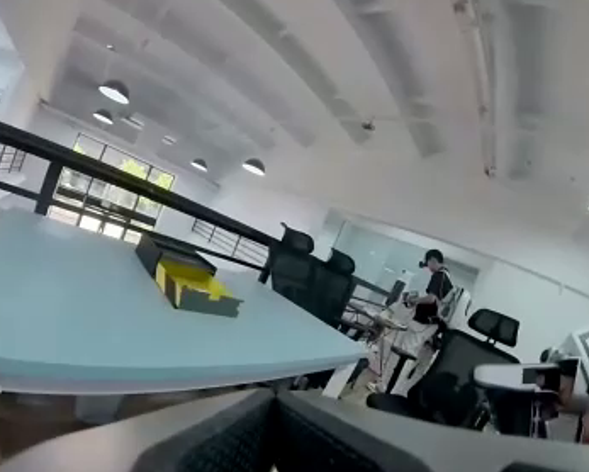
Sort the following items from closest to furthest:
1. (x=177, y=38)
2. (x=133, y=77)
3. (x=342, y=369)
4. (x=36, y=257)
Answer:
(x=36, y=257), (x=342, y=369), (x=177, y=38), (x=133, y=77)

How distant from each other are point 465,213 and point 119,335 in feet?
15.973

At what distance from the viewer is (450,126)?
3.674m

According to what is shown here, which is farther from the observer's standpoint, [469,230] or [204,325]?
[469,230]

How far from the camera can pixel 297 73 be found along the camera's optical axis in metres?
3.913

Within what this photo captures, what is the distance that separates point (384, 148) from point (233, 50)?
342.6 centimetres

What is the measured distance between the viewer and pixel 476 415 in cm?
109.0

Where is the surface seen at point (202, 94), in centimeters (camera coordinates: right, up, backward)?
(-193.2, 314.2, -510.9)

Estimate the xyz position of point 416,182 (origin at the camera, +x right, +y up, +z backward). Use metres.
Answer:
(2.291, 1.032, -4.637)

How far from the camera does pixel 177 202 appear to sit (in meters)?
1.225

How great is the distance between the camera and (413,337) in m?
2.411

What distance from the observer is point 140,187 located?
1075mm

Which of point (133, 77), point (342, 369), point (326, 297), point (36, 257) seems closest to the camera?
point (36, 257)

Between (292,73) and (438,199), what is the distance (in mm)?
3321

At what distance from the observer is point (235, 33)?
3.508 m

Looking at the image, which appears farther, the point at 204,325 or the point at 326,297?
the point at 326,297

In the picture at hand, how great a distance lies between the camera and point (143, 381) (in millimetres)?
298

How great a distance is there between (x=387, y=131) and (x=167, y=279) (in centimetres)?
495.1

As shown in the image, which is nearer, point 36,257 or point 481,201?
point 36,257

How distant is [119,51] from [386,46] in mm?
4716

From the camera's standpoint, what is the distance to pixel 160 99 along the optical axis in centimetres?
533.0

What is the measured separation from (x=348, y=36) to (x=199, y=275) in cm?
366.8

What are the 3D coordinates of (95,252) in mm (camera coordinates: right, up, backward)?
(-594, -35, -643)
